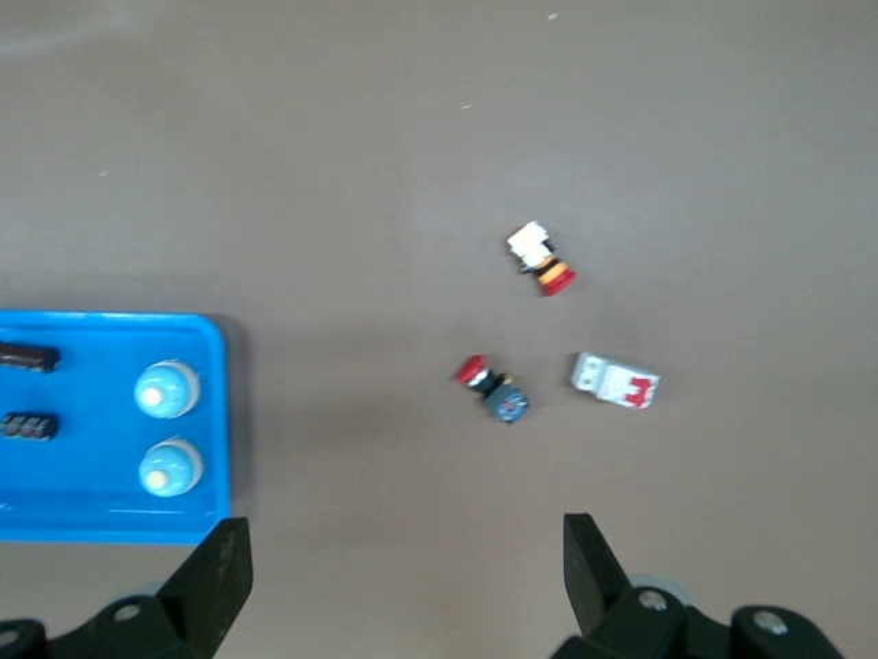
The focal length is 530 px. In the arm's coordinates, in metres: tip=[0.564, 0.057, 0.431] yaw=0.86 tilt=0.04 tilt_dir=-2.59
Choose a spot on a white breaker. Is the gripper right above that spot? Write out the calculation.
White breaker: at (616, 380)
Where the gripper would land: (445, 345)
Offset right in the picture: about 0.173 m
Offset up in the picture: about -0.029 m
Picture right, in the arm's axes = (cos(yaw), sin(yaw)) = (cos(0.86), sin(0.86)) = (0.652, 0.758)
Picture up, in the arm's axes = (-sin(yaw), cos(yaw)) = (-0.758, 0.652)
Move = offset right * picture right + offset up * picture up = 0.173 * (0.652, 0.758) + (-0.029) * (-0.758, 0.652) = (0.135, 0.112) m
New position = tip + move = (0.564, 0.057) + (0.135, 0.112) = (0.699, 0.169) m
Distance to move = sqrt(0.135^2 + 0.112^2) = 0.175 m
Lined up (within 0.02 m)? 0.175 >= 0.02, so no
